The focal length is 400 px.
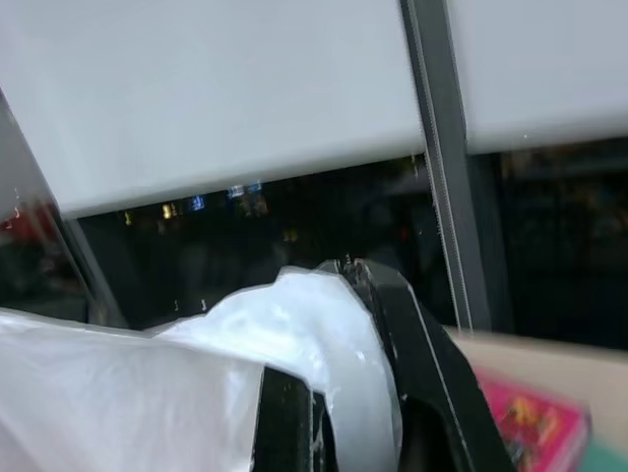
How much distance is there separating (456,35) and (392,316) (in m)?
0.682

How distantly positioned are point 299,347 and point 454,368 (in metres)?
0.025

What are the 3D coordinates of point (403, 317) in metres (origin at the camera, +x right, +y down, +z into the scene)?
(0.016, 0.014, 0.070)

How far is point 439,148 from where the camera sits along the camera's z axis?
2.234 feet

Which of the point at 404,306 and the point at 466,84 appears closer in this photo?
the point at 404,306

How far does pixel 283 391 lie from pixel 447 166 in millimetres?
683

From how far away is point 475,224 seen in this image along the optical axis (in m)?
0.724

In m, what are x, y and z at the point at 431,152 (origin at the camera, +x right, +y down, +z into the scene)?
(0.202, -0.144, 0.691)

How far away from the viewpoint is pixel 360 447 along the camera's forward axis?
2.39 inches

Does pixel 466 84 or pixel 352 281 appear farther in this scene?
pixel 466 84

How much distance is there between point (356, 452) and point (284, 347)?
1.9 cm

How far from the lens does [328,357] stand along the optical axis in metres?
0.065

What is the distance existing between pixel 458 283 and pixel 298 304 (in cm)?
73.2

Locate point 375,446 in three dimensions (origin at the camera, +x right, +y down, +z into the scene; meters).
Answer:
(0.009, 0.032, 0.061)

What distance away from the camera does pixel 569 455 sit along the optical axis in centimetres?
30.9

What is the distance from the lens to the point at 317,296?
7.5 cm

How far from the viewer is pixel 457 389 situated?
0.061 meters

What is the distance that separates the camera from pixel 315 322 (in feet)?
0.230

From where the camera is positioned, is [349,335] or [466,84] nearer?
[349,335]

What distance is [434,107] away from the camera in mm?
658
